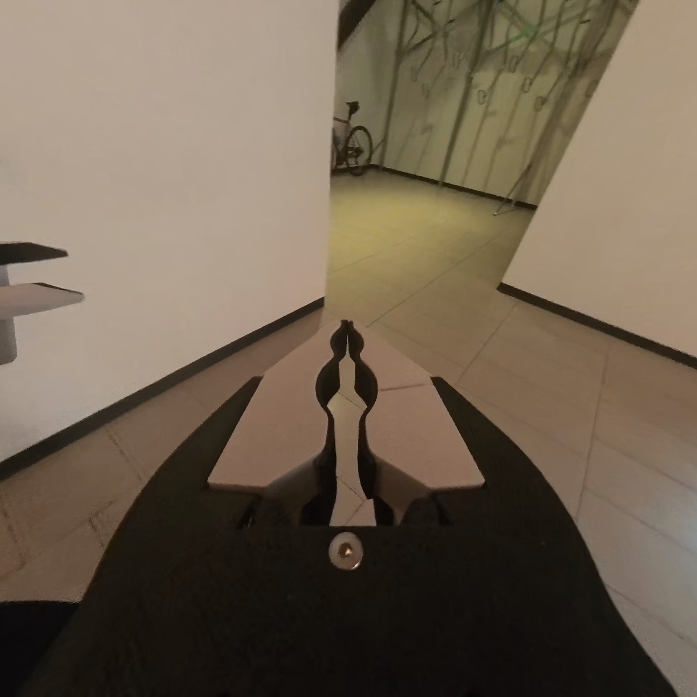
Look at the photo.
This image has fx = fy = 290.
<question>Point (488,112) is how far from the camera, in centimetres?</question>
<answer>420.6</answer>
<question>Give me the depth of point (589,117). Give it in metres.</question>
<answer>1.631</answer>
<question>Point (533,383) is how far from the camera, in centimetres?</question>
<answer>156.4</answer>
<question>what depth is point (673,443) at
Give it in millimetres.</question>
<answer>1348</answer>
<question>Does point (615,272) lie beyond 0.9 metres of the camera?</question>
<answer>yes</answer>
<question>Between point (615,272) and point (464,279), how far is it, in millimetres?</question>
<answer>938</answer>
